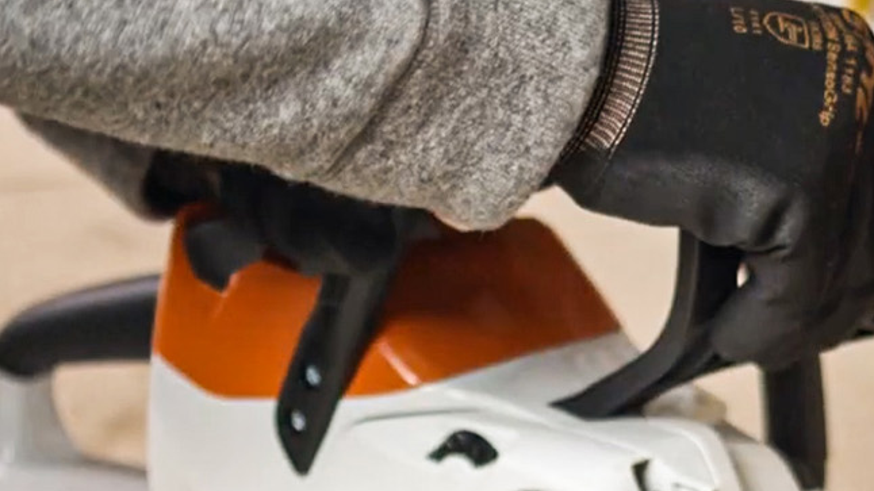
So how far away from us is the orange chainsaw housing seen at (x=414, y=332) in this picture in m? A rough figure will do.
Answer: around 1.6 meters
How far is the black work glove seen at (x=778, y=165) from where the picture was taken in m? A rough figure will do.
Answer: around 1.5 meters
